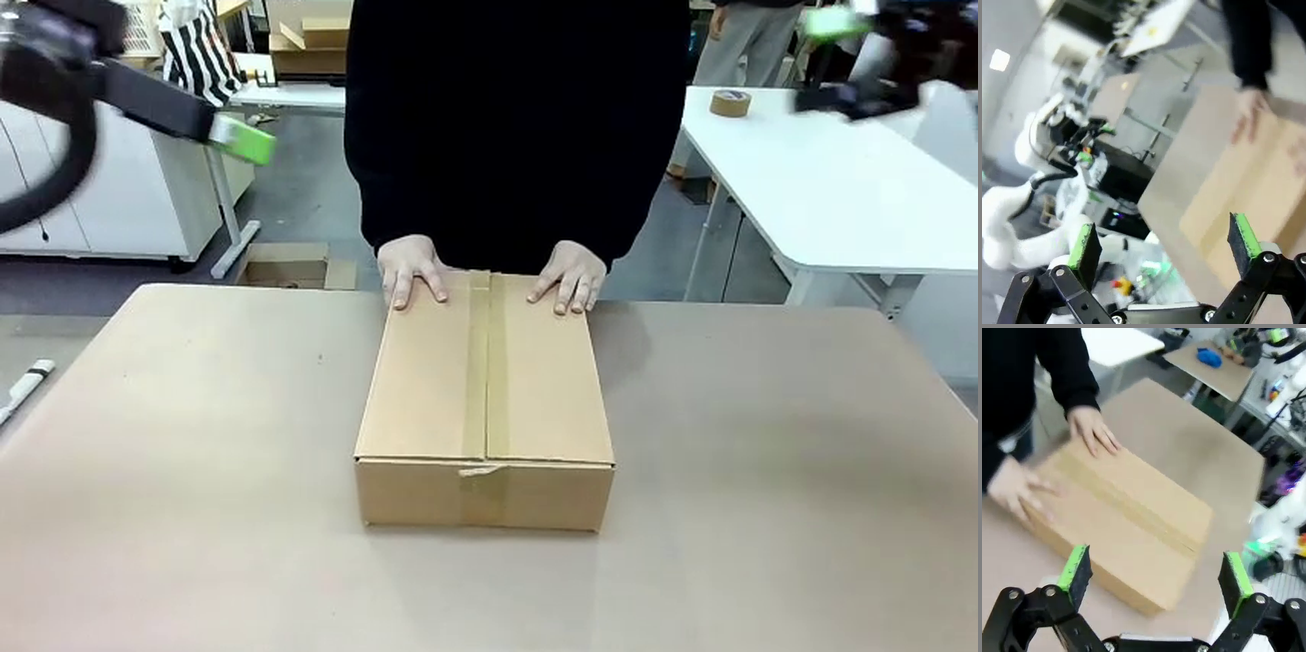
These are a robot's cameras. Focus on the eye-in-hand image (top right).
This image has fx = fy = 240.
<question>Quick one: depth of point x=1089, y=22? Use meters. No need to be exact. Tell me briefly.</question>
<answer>Seen from the camera, point x=1089, y=22 lies at a depth of 4.6 m.</answer>
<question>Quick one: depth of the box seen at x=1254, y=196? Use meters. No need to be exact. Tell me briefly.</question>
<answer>Seen from the camera, the box seen at x=1254, y=196 lies at a depth of 0.5 m.</answer>
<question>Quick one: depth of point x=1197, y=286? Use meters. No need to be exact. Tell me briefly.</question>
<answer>Seen from the camera, point x=1197, y=286 lies at a depth of 0.6 m.</answer>
